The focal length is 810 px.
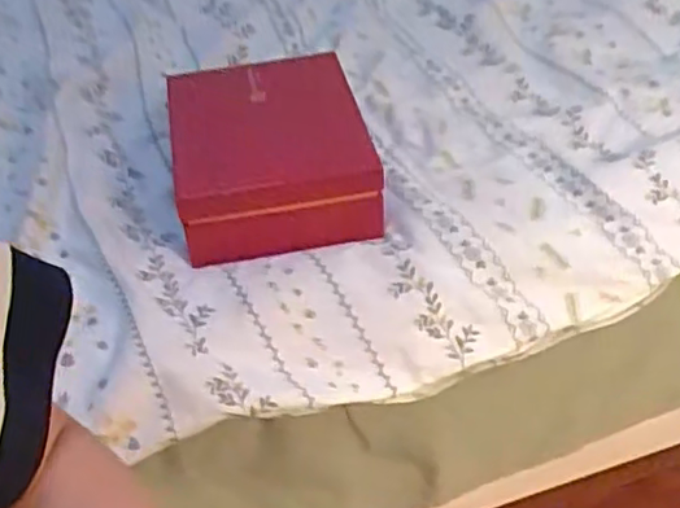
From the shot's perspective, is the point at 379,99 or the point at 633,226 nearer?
the point at 633,226

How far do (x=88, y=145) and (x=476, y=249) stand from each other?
345mm

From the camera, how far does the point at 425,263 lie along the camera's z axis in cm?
59.3

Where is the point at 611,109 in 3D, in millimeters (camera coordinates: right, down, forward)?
(243, -129, 731)

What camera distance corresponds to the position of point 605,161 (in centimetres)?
67.5

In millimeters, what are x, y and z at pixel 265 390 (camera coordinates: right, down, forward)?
(-49, 89, 528)

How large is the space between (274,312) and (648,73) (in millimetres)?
433

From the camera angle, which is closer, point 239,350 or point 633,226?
point 239,350

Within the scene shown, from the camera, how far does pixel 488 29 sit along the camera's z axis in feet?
2.68

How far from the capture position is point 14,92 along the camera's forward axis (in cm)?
79.4

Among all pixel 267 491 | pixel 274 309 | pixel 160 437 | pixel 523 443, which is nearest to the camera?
pixel 160 437

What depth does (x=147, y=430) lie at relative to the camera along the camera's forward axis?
1.699ft

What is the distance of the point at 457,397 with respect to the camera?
1.992ft

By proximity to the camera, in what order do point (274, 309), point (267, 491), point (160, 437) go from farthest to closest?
point (267, 491), point (274, 309), point (160, 437)

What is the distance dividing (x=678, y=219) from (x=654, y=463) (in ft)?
1.57

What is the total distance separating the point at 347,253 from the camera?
0.60 m

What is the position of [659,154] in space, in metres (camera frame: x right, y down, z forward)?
(0.258, -0.080, 0.660)

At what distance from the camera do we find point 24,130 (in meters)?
0.75

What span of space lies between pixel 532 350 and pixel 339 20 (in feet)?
1.46

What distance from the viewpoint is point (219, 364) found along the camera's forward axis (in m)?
0.54

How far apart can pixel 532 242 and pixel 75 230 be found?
345 mm

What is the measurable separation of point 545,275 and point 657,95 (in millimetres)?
250

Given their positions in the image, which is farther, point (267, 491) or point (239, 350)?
point (267, 491)
